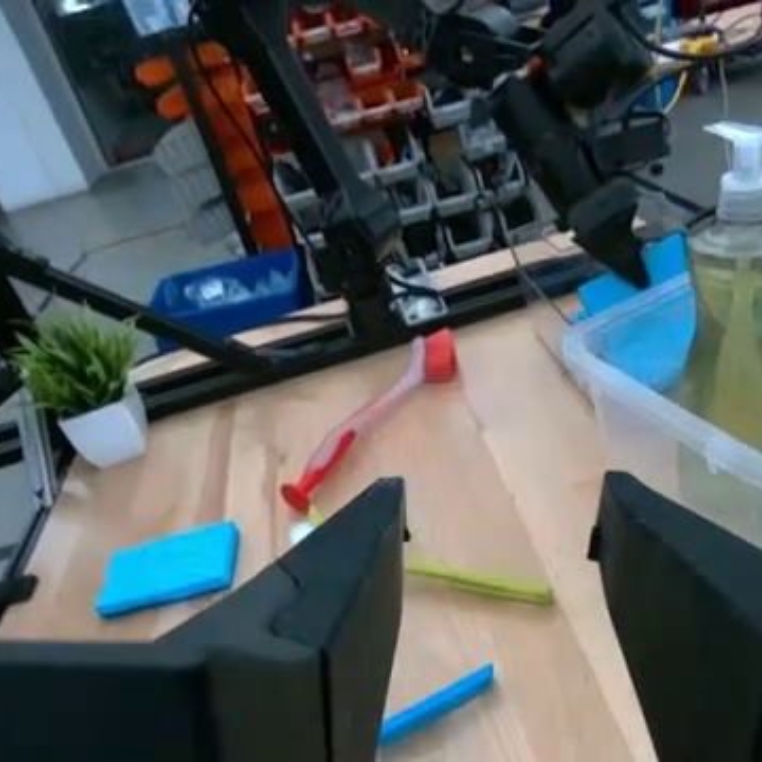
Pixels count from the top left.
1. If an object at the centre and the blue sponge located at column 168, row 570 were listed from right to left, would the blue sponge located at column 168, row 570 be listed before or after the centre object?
after
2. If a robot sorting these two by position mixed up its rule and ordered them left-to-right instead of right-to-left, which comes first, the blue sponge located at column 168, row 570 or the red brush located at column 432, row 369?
the blue sponge
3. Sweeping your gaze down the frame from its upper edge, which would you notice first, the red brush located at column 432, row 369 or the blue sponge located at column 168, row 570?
the red brush
